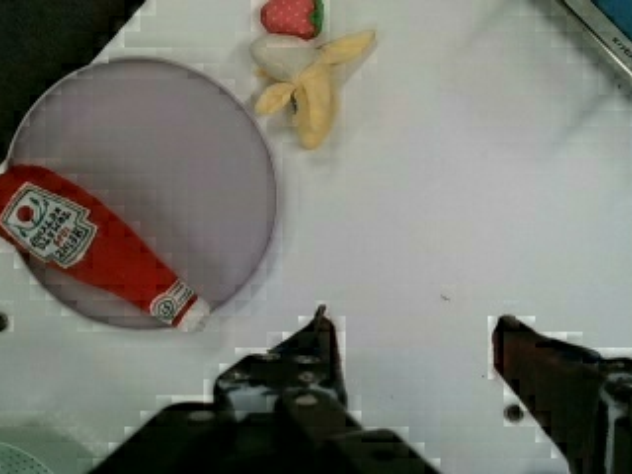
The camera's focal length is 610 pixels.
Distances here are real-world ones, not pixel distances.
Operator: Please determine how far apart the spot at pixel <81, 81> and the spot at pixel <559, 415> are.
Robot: 0.515 m.
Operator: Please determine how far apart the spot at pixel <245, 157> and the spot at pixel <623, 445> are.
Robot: 0.462 m.
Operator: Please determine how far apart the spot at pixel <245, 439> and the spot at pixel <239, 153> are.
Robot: 0.460 m.
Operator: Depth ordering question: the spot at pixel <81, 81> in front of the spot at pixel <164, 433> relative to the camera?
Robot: Nope.
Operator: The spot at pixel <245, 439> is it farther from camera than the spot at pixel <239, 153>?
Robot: Nope.
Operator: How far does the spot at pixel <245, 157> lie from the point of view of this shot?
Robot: 0.548 m.
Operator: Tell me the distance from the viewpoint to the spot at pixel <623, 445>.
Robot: 0.116 m.
